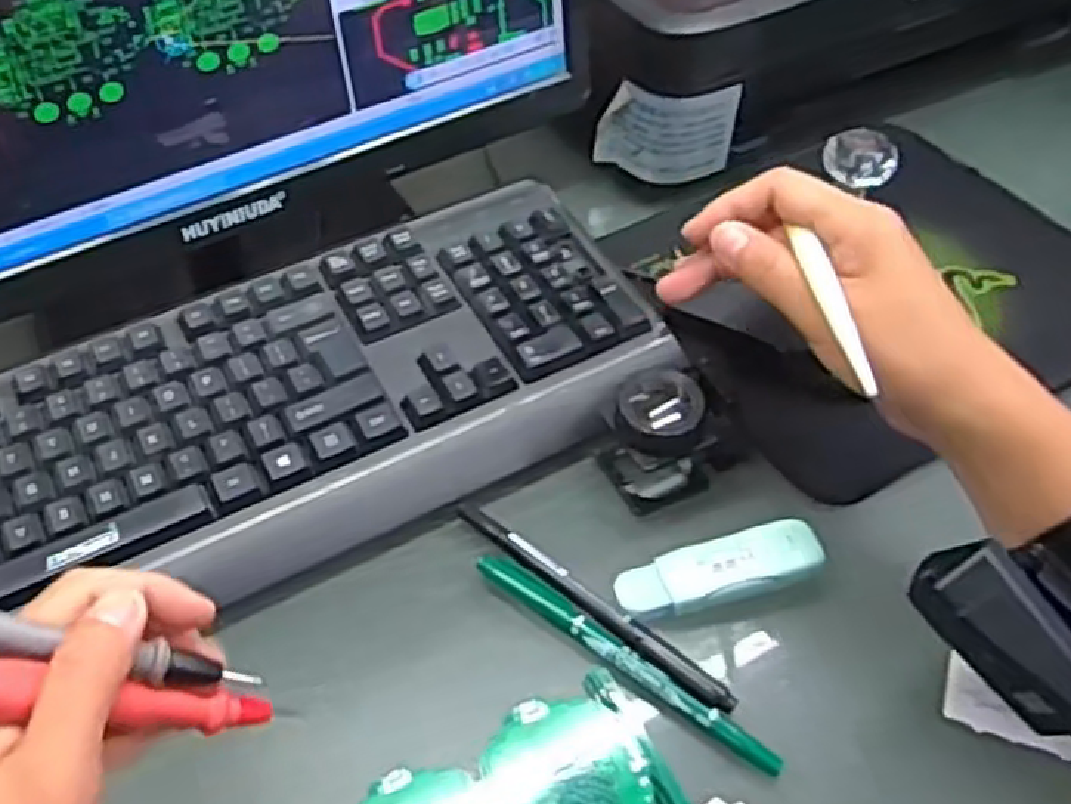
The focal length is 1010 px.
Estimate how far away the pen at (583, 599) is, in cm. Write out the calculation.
Opposite edges: (465, 508), (735, 710)
Actual span across the view: about 14.2 cm
Span in pixels = sqrt((735 - 465)^2 + (710 - 508)^2) = 337 px
Distance = focal length * actual span / span in pixels = 1010 * 14.2 / 337 = 42.6 cm
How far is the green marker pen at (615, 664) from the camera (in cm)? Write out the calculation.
Opposite edges: (478, 558), (777, 776)
Actual span across the view: about 14.9 cm
Span in pixels = sqrt((777 - 478)^2 + (776 - 558)^2) = 370 px
Distance = focal length * actual span / span in pixels = 1010 * 14.9 / 370 = 40.7 cm
